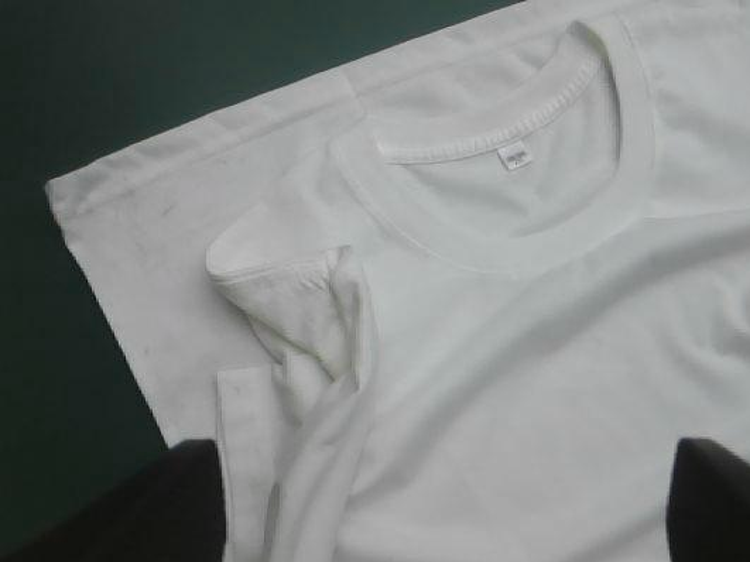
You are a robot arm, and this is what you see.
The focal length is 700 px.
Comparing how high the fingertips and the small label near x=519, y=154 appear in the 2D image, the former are lower.
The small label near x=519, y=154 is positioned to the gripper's right.
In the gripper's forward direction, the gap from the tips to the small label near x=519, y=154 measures 29.4 centimeters.
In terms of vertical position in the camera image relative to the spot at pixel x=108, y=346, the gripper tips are further down.
